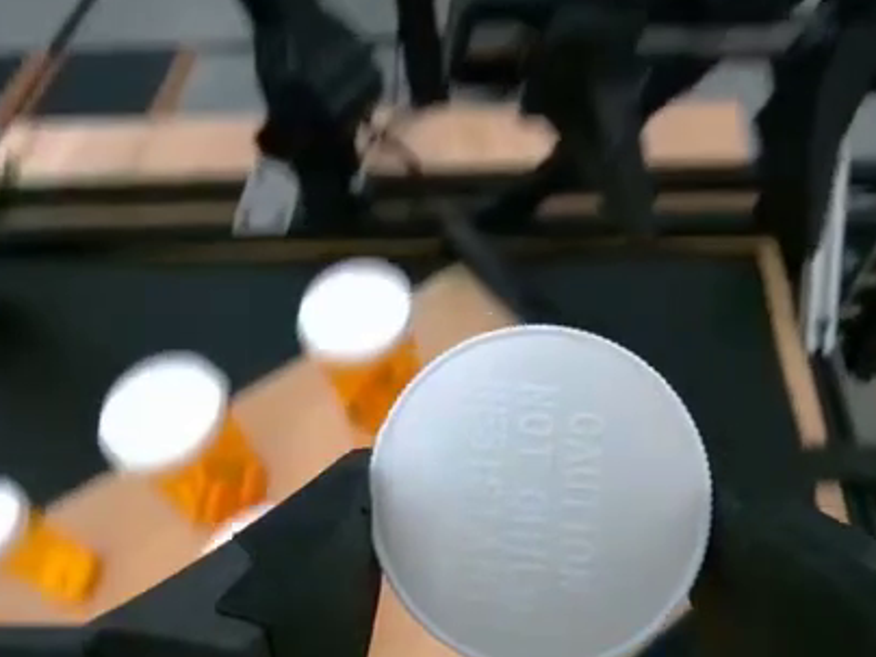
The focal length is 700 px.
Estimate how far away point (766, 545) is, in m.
0.079
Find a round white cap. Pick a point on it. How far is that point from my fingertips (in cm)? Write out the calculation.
Where the fingertips would meet: pixel (528, 487), depth: about 11.0 cm
Round white cap: pixel (354, 311), depth: about 27.6 cm
Forward = object depth - fingertip depth = 27.6 - 11.0 = 16.6 cm
Right of the fingertips: about -5.3 cm
Down from the fingertips: about -4.0 cm
Straight-line distance = sqrt(forward^2 + right^2 + down^2) = sqrt(16.6^2 + (-5.3)^2 + (-4.0)^2) = 17.9 cm
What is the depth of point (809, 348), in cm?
48.7
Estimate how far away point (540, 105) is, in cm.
25.6
